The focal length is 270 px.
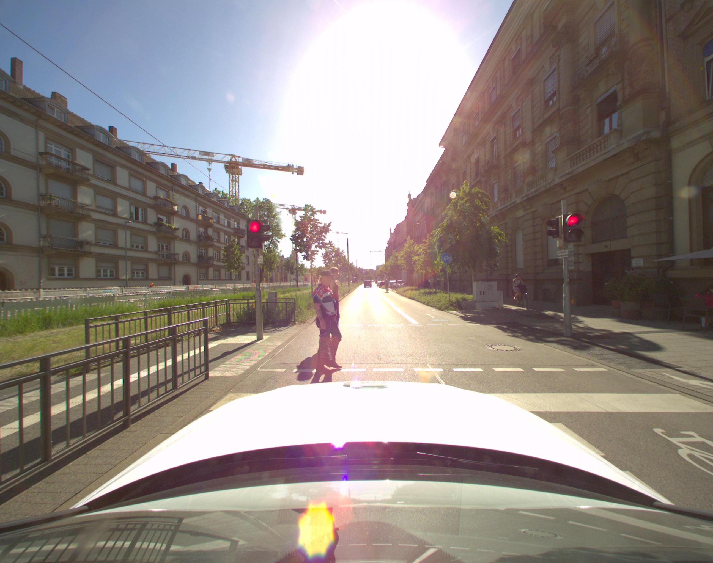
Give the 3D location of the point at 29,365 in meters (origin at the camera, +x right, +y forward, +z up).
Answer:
(-6.90, 5.55, -1.76)

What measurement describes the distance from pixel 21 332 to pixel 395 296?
2387 cm

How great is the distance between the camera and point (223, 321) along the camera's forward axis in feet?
32.3

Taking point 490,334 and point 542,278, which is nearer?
point 490,334

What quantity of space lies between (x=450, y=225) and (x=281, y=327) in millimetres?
11258

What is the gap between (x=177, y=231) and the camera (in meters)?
35.6

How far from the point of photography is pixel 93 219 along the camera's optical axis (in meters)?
24.7

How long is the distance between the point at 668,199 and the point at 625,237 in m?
2.20

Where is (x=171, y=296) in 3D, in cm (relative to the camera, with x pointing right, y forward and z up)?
(-1371, 1924, -116)

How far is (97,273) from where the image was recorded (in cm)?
2497

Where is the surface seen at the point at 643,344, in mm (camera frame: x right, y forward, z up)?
(6285, 5942, -1412)

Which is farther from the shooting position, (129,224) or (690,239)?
(129,224)

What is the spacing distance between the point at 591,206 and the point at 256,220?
14665 mm

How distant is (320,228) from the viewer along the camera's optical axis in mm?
16178

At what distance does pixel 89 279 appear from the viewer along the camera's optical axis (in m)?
24.1

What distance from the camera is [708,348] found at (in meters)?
5.31

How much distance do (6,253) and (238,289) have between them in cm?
1575

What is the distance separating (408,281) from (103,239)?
191ft

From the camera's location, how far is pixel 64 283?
72.7 ft

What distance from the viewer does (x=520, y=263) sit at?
18.8 m

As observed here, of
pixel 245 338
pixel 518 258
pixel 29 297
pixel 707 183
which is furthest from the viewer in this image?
pixel 518 258

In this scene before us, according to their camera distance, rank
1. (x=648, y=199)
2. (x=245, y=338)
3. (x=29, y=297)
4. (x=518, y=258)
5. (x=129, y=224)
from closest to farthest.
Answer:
(x=245, y=338)
(x=648, y=199)
(x=29, y=297)
(x=518, y=258)
(x=129, y=224)

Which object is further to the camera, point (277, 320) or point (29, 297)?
point (29, 297)
